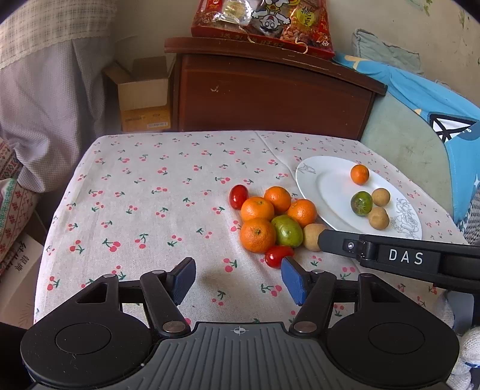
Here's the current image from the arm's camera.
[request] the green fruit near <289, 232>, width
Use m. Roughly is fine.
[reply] 0.02 meters
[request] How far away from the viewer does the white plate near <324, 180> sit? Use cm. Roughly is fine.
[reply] 30 centimeters
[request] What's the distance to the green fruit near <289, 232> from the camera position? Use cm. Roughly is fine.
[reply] 19 centimeters
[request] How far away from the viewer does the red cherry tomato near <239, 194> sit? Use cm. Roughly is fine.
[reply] 23 centimeters
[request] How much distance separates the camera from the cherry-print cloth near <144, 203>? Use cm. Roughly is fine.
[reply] 22 centimeters
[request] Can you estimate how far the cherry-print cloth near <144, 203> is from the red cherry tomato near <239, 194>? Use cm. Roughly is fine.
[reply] 10 centimeters
